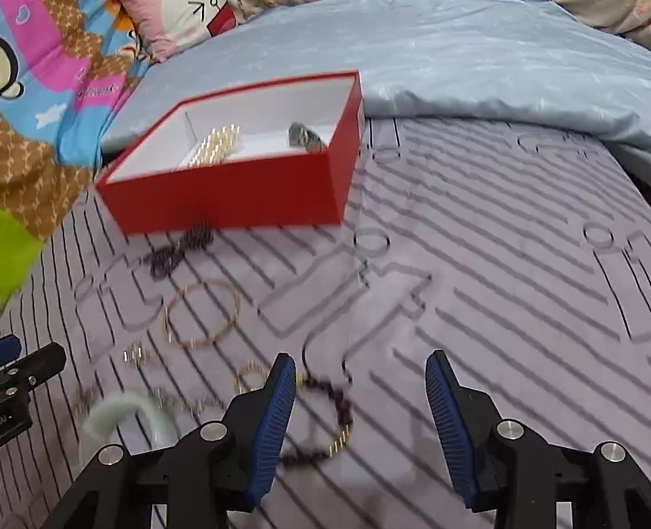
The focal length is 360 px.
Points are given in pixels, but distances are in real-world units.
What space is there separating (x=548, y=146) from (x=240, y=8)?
1.111m

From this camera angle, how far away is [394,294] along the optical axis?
219mm

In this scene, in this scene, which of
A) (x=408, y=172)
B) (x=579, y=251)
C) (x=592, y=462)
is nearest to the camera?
(x=592, y=462)

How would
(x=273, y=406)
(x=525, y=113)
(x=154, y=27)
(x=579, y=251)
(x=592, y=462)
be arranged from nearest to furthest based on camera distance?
(x=592, y=462)
(x=273, y=406)
(x=579, y=251)
(x=525, y=113)
(x=154, y=27)

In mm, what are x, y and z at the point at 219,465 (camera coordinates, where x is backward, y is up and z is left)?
(-69, -44, 25)

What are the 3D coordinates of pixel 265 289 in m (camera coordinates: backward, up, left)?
(-0.242, -0.017, 0.041)

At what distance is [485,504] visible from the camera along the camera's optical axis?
0.191 feet

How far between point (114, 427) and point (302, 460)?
0.131 metres

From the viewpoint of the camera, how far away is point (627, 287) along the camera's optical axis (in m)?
0.179

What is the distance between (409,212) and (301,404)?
0.162 metres

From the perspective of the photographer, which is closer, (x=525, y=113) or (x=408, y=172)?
(x=408, y=172)

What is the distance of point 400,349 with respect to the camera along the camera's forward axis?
19.4 cm

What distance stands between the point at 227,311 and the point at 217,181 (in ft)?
0.314

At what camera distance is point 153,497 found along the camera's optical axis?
0.207ft

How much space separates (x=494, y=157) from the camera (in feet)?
0.979

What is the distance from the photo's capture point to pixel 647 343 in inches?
5.92

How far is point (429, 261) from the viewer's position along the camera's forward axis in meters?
0.232

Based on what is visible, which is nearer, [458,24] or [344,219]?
[344,219]

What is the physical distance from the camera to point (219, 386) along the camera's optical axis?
0.200 m

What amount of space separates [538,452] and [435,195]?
0.239m

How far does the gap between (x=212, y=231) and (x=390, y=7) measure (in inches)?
34.43

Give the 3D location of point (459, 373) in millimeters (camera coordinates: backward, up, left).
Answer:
(-176, -58, -71)

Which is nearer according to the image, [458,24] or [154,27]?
[458,24]
